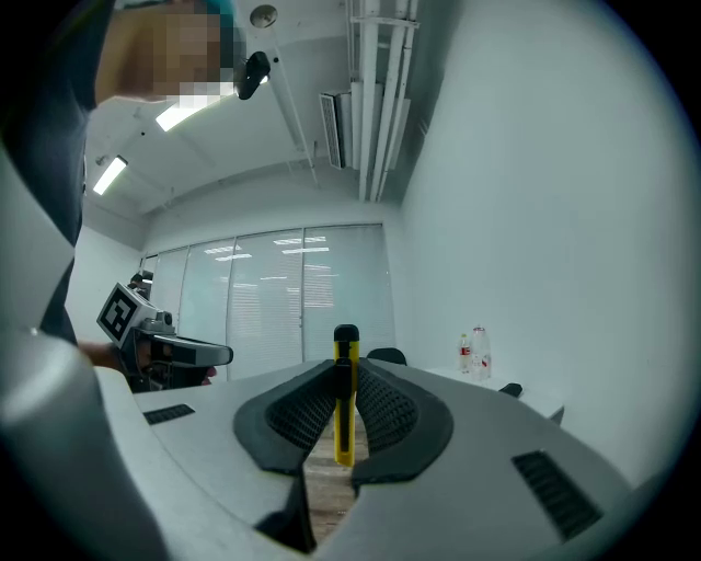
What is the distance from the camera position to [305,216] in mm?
2381

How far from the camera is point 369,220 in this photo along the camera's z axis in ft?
7.606

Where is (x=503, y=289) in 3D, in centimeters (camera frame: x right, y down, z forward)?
(77.3, 5.6, 65.3)

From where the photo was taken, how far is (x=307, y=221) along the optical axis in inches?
92.68

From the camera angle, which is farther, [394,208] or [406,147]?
[394,208]

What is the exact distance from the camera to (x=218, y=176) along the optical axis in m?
2.265

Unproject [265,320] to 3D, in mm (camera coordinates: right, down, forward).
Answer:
(-1119, 559, 2041)

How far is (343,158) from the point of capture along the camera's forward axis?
1.805 metres

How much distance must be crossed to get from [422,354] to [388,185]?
2504 mm

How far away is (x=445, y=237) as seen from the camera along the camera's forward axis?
3.964ft

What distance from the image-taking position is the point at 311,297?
210.4 cm

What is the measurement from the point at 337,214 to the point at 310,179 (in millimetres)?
917

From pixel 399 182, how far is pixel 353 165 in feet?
2.979

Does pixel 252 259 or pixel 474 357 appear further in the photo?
pixel 252 259

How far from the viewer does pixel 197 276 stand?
224.3 centimetres

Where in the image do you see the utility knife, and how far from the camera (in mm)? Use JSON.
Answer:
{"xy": [345, 409], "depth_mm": 95}

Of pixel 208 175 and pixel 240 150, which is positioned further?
pixel 208 175

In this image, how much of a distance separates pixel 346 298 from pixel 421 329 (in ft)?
3.153
